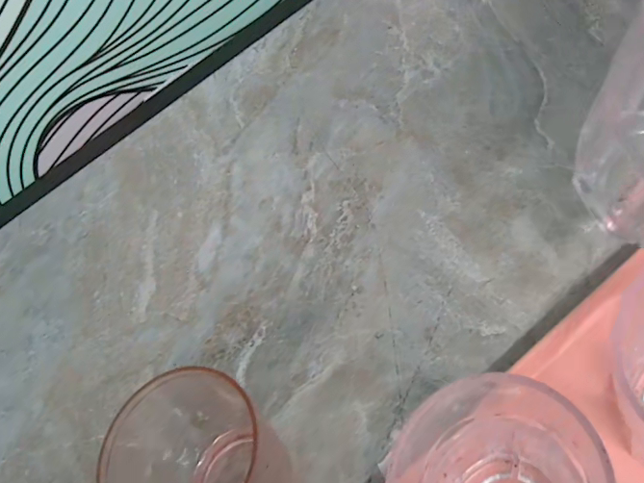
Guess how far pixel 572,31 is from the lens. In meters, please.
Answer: 0.433
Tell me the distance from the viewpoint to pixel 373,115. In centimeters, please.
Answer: 45.1
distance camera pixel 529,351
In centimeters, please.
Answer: 32.9
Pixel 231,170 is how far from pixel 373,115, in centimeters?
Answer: 10.5
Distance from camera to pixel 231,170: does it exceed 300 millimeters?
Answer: yes
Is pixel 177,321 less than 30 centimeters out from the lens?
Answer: no
